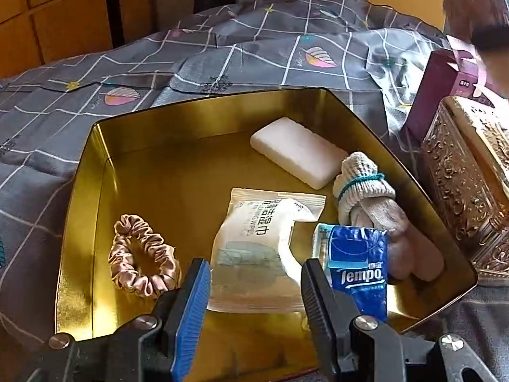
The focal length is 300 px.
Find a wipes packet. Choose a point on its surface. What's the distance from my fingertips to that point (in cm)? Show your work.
Where the fingertips would meet: pixel (254, 263), depth ~ 13.1 cm
Wipes packet: pixel (256, 236), depth ~ 19.5 cm
Ahead = object depth - fingertip depth = 19.5 - 13.1 = 6.4 cm
Right of the fingertips ~ 0.1 cm
Down from the fingertips ~ -0.2 cm
Distance = sqrt(ahead**2 + right**2 + down**2) = sqrt(6.4**2 + 0.1**2 + (-0.2)**2) = 6.4 cm
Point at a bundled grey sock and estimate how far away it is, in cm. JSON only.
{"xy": [367, 198], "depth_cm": 23.4}
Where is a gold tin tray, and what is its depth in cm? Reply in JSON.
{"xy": [87, 182], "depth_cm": 25.3}
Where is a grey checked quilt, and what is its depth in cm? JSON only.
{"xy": [35, 139], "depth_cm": 36.5}
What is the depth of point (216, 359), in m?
0.180
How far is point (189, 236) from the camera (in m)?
0.254
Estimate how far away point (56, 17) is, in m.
0.691
